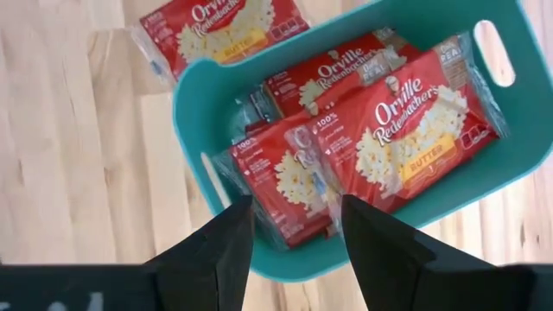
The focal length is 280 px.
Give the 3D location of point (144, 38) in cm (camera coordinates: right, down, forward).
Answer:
(-14.5, -13.3, 30.8)

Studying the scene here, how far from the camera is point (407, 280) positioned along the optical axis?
0.063 m

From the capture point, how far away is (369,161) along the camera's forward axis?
22.6 centimetres

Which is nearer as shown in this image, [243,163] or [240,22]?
[243,163]

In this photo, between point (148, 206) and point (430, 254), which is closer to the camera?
point (430, 254)

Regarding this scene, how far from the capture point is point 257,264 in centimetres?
21.6

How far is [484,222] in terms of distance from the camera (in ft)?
1.132

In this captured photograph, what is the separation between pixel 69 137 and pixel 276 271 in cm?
27.1

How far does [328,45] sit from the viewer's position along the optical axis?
11.36 inches

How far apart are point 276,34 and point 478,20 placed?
19.0cm

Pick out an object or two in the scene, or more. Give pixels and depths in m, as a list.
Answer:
- basket [187,112]: 0.221 m

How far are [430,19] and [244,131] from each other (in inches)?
8.43

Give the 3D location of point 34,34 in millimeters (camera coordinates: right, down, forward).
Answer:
(-265, -136, 305)

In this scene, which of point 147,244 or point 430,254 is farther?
point 147,244

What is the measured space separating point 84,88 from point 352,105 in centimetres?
29.0

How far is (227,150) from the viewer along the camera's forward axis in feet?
0.775

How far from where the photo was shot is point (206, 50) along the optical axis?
12.05 inches

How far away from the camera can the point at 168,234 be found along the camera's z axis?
12.34 inches
